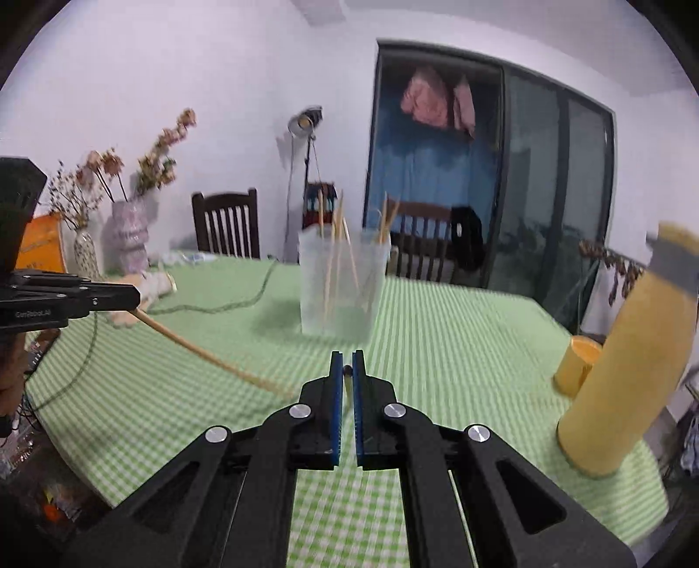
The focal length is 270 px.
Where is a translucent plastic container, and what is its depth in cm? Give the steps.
Location: (343, 284)
Edges: (301, 279), (382, 287)
Apparent size = sqrt((382 - 301)^2 + (287 - 279)^2) = 81 px
Real size: about 13.1 cm
Depth = focal length * real size / apparent size = 270 * 13.1 / 81 = 43.7 cm
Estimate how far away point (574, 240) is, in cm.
179.2
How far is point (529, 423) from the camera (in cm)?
28.3
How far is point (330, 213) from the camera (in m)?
1.87
